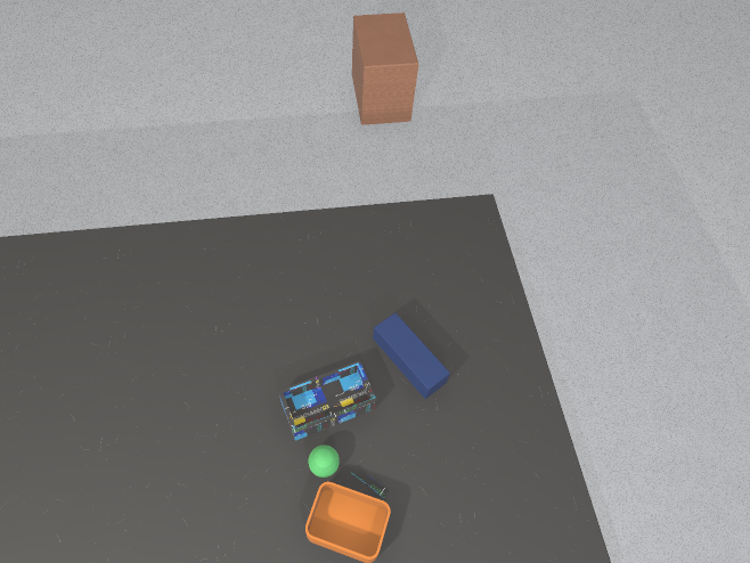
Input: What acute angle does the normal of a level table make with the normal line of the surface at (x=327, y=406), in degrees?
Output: 0
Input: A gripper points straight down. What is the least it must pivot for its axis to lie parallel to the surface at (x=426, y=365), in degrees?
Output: 90
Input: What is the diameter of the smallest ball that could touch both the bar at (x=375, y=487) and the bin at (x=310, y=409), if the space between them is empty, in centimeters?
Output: 7.1
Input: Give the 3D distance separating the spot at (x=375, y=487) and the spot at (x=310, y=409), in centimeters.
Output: 15.4
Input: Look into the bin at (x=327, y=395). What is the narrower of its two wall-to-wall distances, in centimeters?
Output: 6.0
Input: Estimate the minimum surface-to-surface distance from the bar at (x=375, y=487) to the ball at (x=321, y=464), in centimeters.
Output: 2.4
